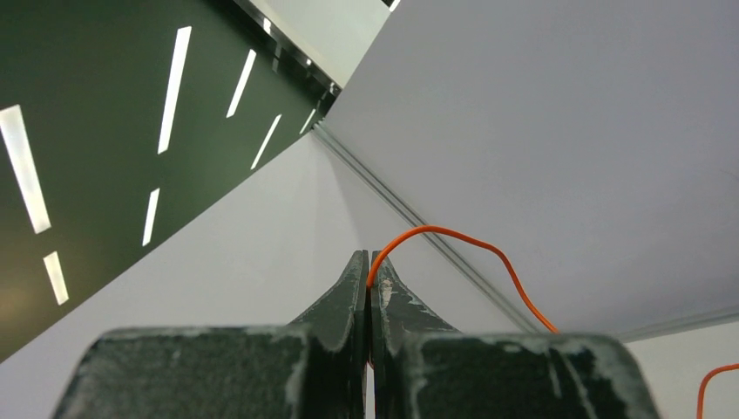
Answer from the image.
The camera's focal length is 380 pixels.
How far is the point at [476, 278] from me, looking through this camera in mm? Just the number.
1103
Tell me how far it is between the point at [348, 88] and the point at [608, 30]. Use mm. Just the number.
567
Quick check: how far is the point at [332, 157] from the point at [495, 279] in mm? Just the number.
582
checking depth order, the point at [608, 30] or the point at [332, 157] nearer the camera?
point at [608, 30]
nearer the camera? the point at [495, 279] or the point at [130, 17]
point at [495, 279]
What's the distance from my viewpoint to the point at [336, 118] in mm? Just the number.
1025
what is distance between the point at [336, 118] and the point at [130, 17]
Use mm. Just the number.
959
